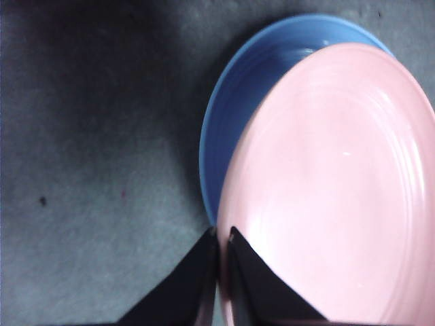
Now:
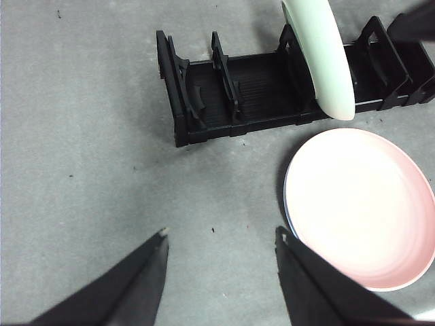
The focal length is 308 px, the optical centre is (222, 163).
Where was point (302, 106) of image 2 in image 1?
out of view
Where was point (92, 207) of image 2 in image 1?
out of view
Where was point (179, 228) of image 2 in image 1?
out of view
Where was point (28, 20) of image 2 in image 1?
out of view
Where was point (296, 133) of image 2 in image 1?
[242, 14]
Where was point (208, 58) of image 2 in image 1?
out of view
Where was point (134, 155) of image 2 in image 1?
out of view
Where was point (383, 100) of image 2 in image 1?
out of view
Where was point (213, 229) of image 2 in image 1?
[43, 200]
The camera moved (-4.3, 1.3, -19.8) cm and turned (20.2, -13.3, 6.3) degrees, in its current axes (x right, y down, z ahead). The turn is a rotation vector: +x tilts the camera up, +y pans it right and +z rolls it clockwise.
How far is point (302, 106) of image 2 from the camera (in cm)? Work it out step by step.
Match in image 1: out of view, so can't triangulate
Depth by eye ≈ 41.2 cm
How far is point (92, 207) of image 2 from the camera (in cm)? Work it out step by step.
Match in image 1: out of view, so can't triangulate
Depth by eye ≈ 36.4 cm
